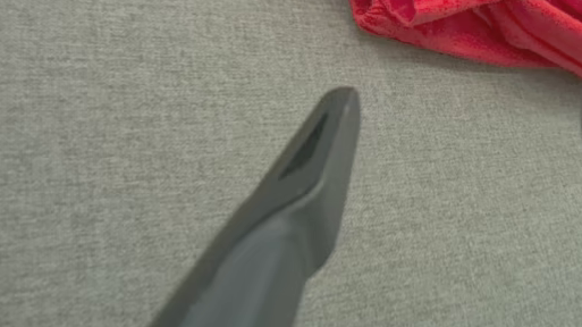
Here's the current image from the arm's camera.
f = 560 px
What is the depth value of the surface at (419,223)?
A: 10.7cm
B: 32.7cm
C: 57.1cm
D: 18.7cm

D: 18.7cm

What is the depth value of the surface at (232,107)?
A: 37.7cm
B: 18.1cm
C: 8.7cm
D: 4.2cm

B: 18.1cm

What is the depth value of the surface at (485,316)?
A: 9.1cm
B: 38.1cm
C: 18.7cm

C: 18.7cm

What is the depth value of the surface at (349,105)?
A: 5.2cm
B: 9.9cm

B: 9.9cm

